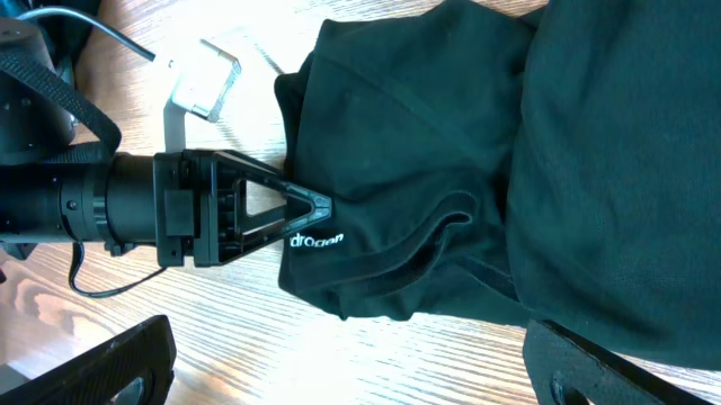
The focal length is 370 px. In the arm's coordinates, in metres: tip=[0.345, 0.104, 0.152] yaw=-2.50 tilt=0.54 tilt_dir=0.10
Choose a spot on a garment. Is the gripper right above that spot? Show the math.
Garment: pixel (401, 122)
Where the gripper would land: (465, 227)
Gap right in the image ≈ -0.041 m
Gap up in the image ≈ 0.063 m
Image right, in the arm's axes = (cos(yaw), sin(yaw)) = (cos(-2.50), sin(-2.50)) = (-0.801, -0.598)
Image up, in the arm's axes = (-sin(yaw), cos(yaw)) = (0.598, -0.801)
Move = gap right × image right + gap up × image up = -0.041 × (-0.801, -0.598) + 0.063 × (0.598, -0.801) = (0.071, -0.026) m
Target = tip + move = (0.345, 0.104) + (0.071, -0.026) = (0.416, 0.078) m
Length of the move = √(0.071² + (-0.026)²) = 0.076 m
Lined up (within 0.02 m)? 0.076 ≥ 0.02, so no
